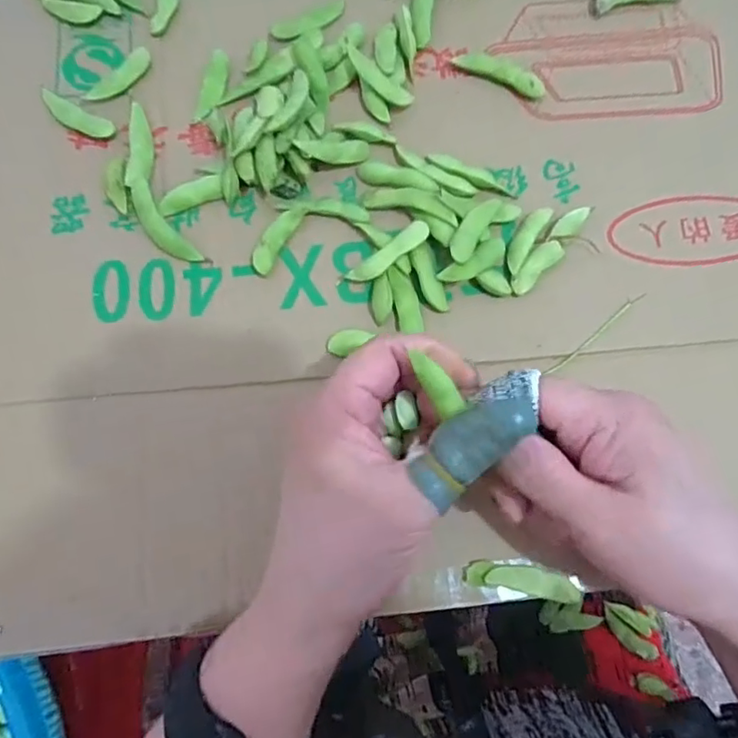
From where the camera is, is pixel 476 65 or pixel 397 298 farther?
pixel 476 65

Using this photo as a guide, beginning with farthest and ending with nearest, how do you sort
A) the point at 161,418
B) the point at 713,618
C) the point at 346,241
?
the point at 346,241 > the point at 161,418 > the point at 713,618

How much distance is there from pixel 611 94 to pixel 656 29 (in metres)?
0.054

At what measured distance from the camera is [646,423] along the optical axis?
0.217 meters

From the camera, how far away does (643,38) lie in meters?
0.356

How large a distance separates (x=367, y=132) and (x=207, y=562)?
0.795 feet

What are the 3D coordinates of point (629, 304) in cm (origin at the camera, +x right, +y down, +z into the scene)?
(13.8, -3.4, 30.7)

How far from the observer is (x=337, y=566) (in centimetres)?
20.9

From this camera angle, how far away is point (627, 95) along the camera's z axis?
0.349 meters

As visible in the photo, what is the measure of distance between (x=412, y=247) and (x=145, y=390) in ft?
0.508

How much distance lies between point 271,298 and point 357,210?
68 mm

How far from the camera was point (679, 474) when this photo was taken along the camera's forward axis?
21.0 cm

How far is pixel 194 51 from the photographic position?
34.7 cm

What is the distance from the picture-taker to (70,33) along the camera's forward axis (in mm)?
342

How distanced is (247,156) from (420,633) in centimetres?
43.2

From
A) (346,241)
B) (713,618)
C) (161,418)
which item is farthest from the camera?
(346,241)

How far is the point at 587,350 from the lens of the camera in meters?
0.305

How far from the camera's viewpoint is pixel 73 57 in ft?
1.117

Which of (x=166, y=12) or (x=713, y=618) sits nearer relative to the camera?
(x=713, y=618)

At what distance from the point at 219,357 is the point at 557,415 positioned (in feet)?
0.561

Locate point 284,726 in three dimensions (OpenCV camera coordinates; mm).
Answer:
(-32, 135, 220)

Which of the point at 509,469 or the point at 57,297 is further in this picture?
the point at 57,297

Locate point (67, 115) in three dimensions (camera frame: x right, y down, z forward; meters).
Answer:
(-0.168, -0.141, 0.325)
